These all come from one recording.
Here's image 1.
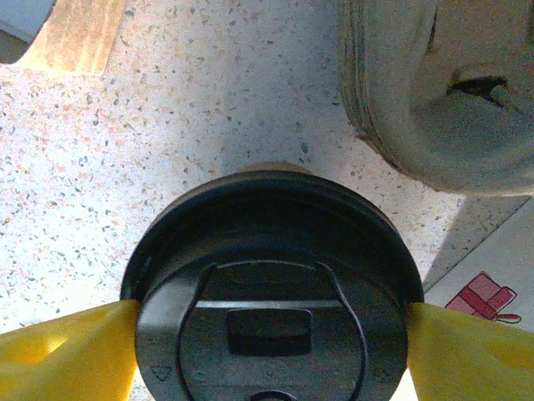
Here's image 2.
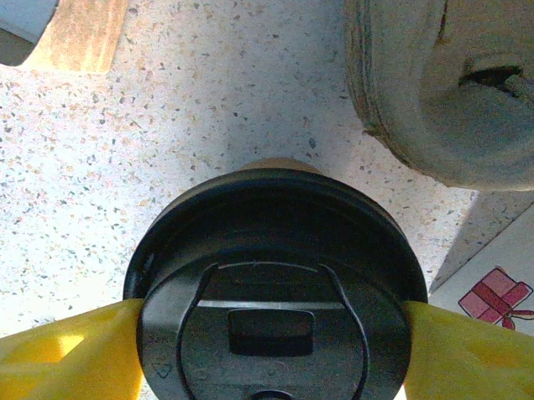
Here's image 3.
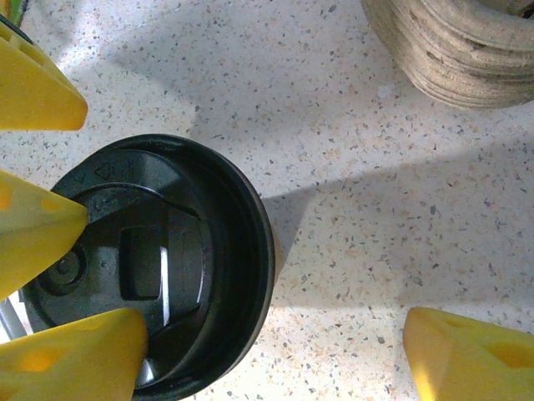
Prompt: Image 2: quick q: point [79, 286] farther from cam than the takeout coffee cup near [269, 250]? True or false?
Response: true

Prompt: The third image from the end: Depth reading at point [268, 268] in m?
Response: 0.075 m

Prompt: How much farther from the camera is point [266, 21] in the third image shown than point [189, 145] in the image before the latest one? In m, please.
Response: 0.039 m

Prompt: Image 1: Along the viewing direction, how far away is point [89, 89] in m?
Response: 0.163 m

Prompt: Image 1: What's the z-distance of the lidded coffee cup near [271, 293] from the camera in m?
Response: 0.077 m

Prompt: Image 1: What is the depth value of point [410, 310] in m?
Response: 0.088 m

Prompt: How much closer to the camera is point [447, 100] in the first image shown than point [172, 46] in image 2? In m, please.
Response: 0.038 m

